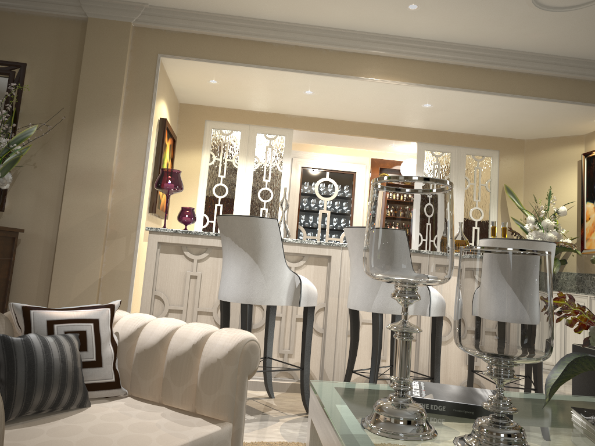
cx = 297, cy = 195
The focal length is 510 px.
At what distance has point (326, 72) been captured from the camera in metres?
3.65

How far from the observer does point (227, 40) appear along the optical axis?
3604mm

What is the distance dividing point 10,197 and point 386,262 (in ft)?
9.43

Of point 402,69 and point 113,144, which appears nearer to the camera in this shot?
point 113,144

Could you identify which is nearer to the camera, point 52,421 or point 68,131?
point 52,421

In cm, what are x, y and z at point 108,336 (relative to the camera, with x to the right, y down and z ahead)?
(-50, 37, 137)

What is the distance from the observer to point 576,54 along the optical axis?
3748 millimetres

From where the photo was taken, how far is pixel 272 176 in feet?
15.2

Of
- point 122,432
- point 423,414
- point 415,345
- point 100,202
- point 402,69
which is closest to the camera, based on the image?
point 122,432

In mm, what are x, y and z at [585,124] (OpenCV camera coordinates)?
(2411, -593, 4300)

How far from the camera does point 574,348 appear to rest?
3.16 metres

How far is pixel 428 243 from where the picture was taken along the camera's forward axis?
135 cm

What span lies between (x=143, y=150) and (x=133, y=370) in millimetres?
2280

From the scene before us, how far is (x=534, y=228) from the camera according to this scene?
473 centimetres

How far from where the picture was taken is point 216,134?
182 inches

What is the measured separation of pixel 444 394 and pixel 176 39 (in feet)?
9.45

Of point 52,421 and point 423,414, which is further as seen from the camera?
point 423,414

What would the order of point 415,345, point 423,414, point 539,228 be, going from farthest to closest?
point 539,228
point 415,345
point 423,414

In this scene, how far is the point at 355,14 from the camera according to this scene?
11.1 feet

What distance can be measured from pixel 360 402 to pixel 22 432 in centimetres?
676

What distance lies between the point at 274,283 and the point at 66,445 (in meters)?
1.47

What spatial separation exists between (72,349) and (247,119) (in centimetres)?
359

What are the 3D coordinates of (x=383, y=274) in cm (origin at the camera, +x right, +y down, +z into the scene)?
(23, 21, 138)
